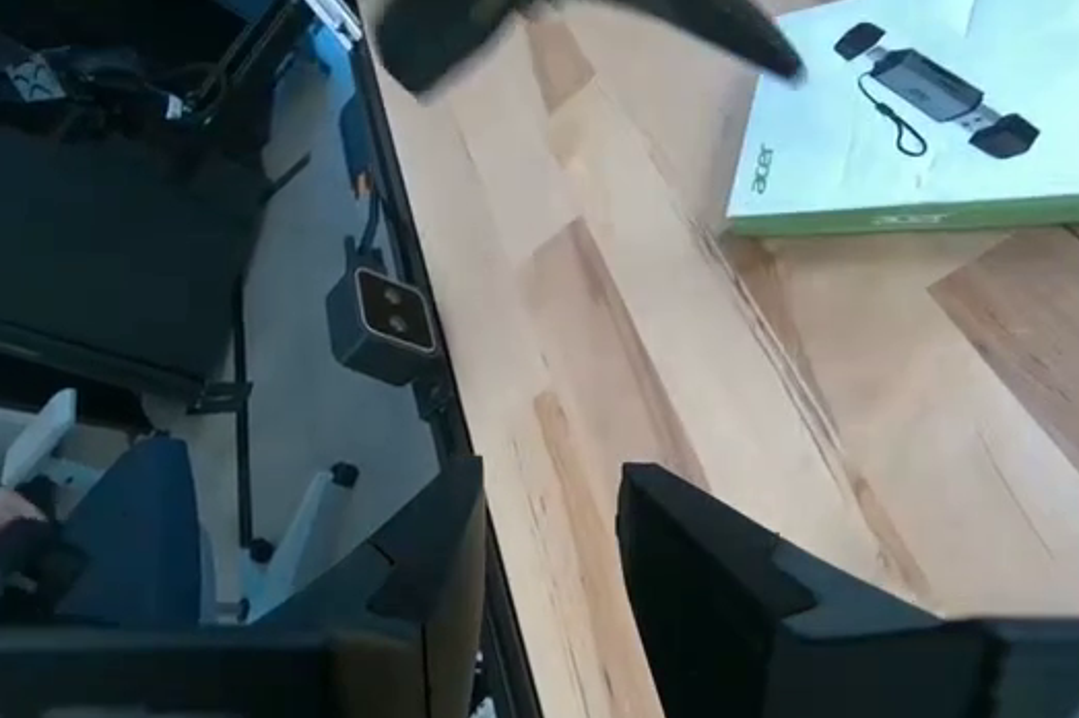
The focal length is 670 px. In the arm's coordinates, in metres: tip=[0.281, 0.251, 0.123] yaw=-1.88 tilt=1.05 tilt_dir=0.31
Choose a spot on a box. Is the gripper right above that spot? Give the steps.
Box: at (958, 124)
Where the gripper would land: (852, 562)
Error right in the picture ~ 0.059 m
Error up in the picture ~ 0.121 m
Picture right, in the arm's axes = (cos(yaw), sin(yaw)) = (cos(-1.88), sin(-1.88)) = (-0.304, -0.953)
Picture up, in the arm's axes = (-sin(yaw), cos(yaw)) = (0.953, -0.304)
Move = error right * picture right + error up * picture up = 0.059 * (-0.304, -0.953) + 0.121 * (0.953, -0.304) = (0.097, -0.093) m
Goal = tip + move = (0.281, 0.251) + (0.097, -0.093) = (0.378, 0.158) m
Distance to move = sqrt(0.097**2 + (-0.093)**2) = 0.134 m
Lined up (within 0.02 m)? 0.134 >= 0.02, so no
